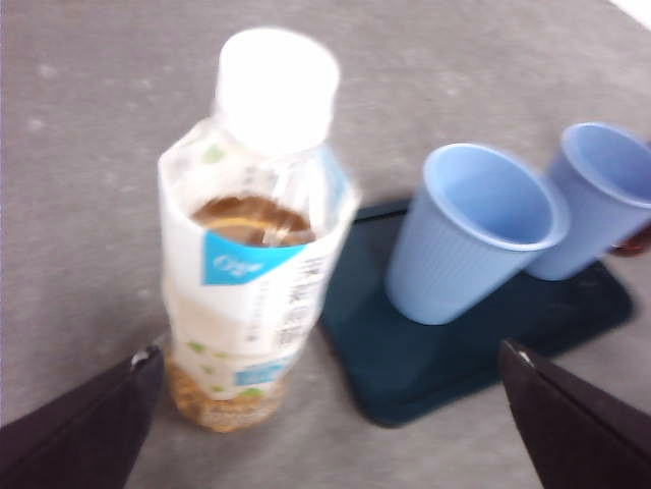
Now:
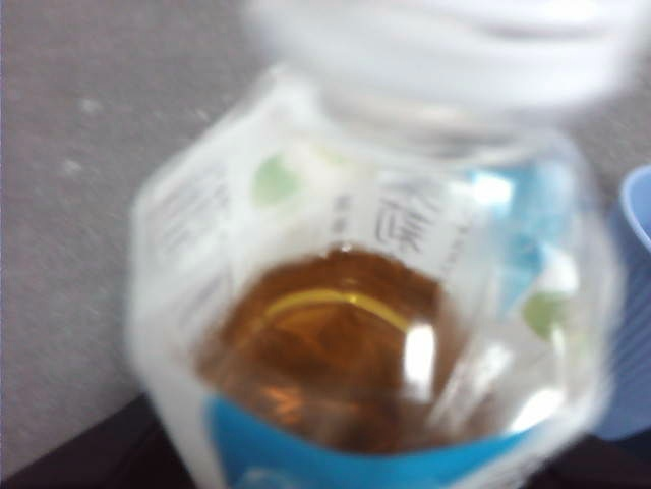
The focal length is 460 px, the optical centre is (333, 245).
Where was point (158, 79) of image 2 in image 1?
[106, 46]
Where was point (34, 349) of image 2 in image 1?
[20, 263]
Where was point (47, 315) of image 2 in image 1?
[28, 239]
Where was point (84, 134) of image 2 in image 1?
[44, 95]
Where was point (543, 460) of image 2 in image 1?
on the gripper
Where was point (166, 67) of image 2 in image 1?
[113, 35]
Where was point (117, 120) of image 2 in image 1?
[72, 83]
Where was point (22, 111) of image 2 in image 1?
out of view
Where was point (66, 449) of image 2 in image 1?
on the gripper
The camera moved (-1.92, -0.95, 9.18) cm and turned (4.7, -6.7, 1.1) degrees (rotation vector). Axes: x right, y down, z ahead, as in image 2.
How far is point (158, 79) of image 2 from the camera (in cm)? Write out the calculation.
Same point in image 1: (106, 46)
Lens distortion: small
With the camera's turn undone = (106, 46) rotated by (-4.7, 6.7, -1.1) degrees = (172, 101)
Shift in y = 101 − 79 = 22 px
Pixels from centre = 101 − 245 = -144 px
Depth = (focal length × move down − pixels from centre × move ahead) ÷ shift = (460 × (-0.95) − (-144) × 9.18) ÷ 22 = (-437 − (-1321.92)) ÷ 22 = 884.92 ÷ 22 = 40.2 cm
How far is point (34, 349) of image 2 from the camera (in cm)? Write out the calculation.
Same point in image 1: (20, 263)
Lens distortion: small
With the camera's turn undone = (20, 263) rotated by (-4.7, 6.7, -1.1) degrees = (92, 304)
Shift in x = 92 − 34 = 58 px
Pixels from centre = 92 − 333 = -241 px
Depth = (focal length × move right − pixels from centre × move ahead) ÷ shift = (460 × (-1.92) − (-241) × 9.18) ÷ 58 = (-883.2 − (-2212.38)) ÷ 58 = 1329.18 ÷ 58 = 22.9 cm
